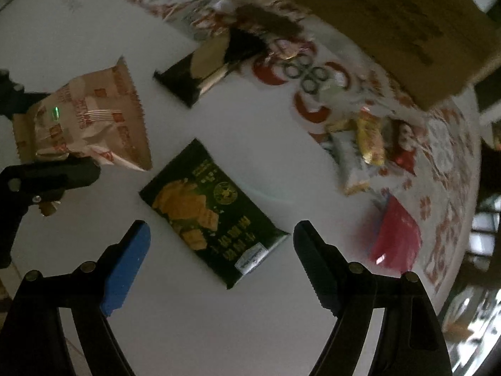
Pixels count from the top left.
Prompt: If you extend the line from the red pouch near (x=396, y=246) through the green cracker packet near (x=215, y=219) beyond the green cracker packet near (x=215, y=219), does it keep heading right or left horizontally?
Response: left

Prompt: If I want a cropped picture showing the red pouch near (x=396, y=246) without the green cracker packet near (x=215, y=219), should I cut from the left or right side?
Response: left

